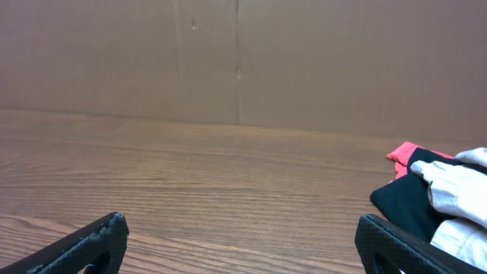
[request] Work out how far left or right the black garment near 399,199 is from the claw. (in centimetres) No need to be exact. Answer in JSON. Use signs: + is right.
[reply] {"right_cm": 23}
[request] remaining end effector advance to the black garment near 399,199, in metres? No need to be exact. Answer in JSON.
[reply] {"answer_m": 0.22}
